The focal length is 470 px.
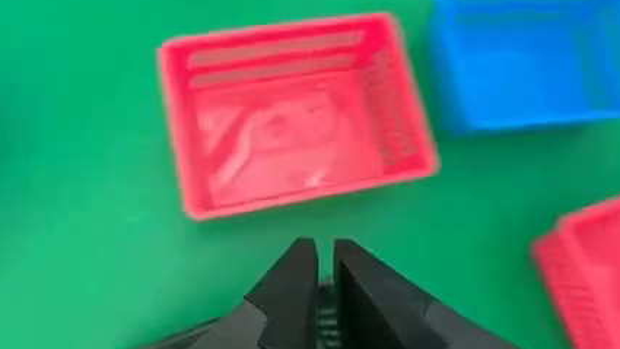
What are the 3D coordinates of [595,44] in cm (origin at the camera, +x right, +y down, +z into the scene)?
(22.4, -10.2, 38.2)

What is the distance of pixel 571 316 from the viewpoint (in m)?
0.334

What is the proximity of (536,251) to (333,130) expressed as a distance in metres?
0.171

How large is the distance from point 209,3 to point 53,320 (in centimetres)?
24.8

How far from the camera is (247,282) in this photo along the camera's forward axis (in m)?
0.313

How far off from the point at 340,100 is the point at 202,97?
4.00 inches

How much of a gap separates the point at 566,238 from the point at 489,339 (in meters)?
0.281

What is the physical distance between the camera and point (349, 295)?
0.285 ft

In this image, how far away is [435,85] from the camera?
1.232 ft

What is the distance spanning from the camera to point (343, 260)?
9.1 cm

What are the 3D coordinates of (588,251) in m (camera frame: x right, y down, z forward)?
(0.206, 0.057, 0.360)

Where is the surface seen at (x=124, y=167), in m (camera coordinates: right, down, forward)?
(-0.127, -0.005, 0.316)

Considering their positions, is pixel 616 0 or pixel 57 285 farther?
pixel 616 0

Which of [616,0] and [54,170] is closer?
[54,170]

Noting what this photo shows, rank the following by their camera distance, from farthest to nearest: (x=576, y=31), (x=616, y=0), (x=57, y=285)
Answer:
(x=576, y=31) > (x=616, y=0) > (x=57, y=285)

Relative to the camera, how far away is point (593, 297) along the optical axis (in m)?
0.305

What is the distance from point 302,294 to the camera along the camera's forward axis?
0.074 metres

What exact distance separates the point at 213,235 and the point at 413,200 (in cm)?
14.6

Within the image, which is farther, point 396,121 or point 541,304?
point 541,304

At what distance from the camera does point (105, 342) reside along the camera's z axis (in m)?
0.288

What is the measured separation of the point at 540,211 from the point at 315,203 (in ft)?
0.566

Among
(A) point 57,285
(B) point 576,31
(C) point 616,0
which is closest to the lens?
(A) point 57,285

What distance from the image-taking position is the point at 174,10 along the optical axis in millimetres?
351
